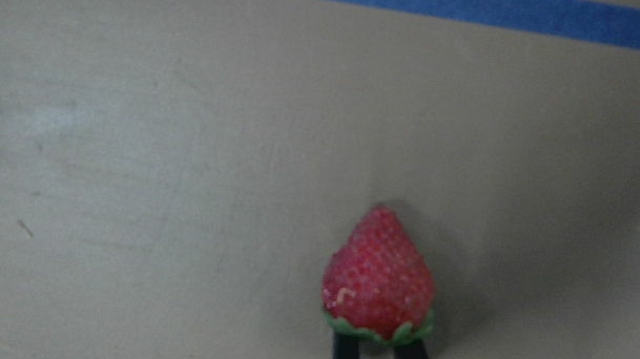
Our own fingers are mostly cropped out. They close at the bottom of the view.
1. I want to know how far the strawberry seen at 376,280 is from the camera.
Around 13.0 cm
